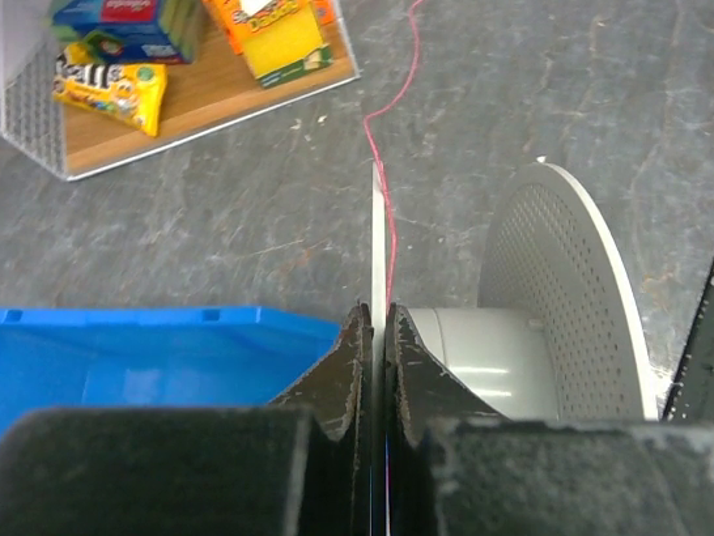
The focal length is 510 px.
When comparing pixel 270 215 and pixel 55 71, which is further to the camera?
pixel 55 71

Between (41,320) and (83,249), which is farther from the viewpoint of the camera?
(83,249)

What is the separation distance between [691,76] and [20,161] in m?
0.646

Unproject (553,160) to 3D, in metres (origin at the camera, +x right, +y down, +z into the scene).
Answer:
(0.168, -0.092, 0.424)

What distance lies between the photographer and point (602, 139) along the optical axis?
422mm

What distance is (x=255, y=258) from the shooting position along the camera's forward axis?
44.7cm

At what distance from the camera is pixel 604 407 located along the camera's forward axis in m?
0.134

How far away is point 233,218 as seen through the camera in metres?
0.463

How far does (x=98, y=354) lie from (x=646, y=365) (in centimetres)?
43.2

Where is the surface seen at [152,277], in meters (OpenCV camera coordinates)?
(-0.178, 0.008, 0.460)

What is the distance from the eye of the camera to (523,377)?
6.50 inches

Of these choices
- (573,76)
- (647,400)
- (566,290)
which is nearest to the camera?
(647,400)

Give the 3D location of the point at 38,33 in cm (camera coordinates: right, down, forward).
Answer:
(-32.7, -24.2, 53.6)

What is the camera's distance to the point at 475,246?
1.355 ft

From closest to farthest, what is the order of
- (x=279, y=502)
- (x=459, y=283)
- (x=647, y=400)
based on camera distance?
(x=279, y=502) → (x=647, y=400) → (x=459, y=283)

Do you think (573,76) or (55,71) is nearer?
(573,76)

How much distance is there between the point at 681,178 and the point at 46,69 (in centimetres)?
60.7

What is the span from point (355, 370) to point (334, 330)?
25.6 cm

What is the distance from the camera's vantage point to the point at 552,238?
0.172 m

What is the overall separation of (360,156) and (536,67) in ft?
0.601

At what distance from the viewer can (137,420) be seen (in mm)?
35

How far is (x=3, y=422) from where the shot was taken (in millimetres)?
360

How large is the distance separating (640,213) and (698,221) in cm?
4.4
